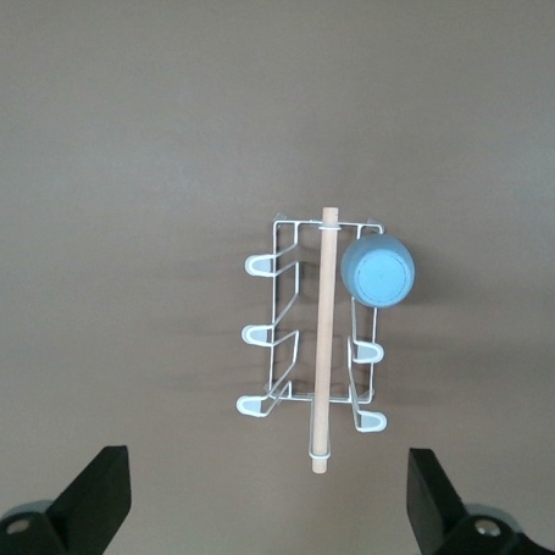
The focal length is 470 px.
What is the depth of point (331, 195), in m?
0.578
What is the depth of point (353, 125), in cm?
56.3
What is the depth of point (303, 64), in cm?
55.6
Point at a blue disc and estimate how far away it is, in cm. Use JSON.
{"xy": [377, 271], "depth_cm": 43.2}
